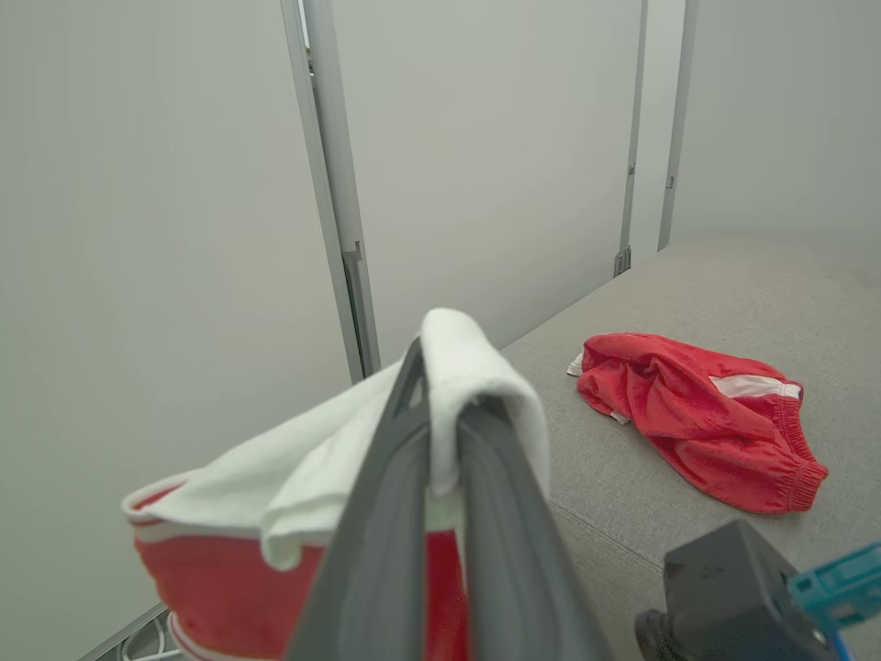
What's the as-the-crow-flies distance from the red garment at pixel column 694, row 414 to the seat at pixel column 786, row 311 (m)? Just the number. 0.435
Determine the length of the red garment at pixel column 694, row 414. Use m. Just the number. 0.256
